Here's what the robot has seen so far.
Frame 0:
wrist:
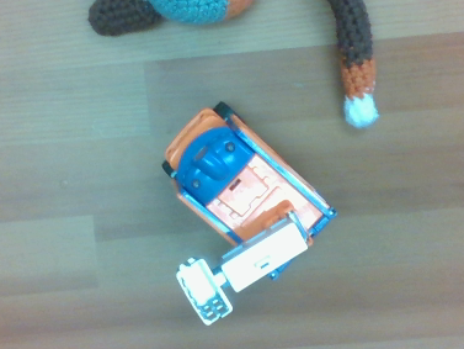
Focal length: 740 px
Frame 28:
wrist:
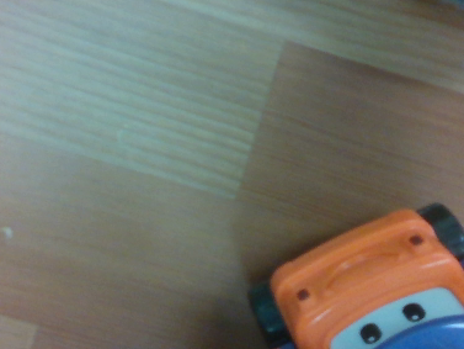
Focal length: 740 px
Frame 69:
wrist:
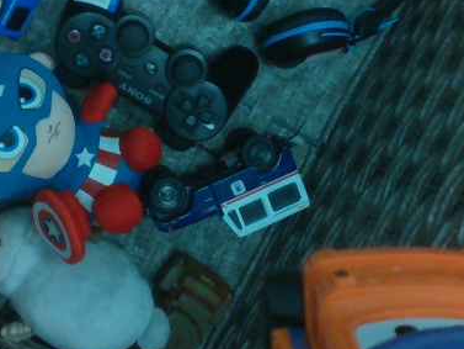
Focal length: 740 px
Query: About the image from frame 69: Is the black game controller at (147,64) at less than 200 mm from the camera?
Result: no
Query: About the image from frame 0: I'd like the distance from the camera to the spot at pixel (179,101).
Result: about 442 mm
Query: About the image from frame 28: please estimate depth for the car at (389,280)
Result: about 153 mm
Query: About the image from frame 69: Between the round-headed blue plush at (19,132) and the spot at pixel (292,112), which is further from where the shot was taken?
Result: the spot at pixel (292,112)
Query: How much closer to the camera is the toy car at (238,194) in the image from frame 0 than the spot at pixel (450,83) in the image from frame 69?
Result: 86 mm
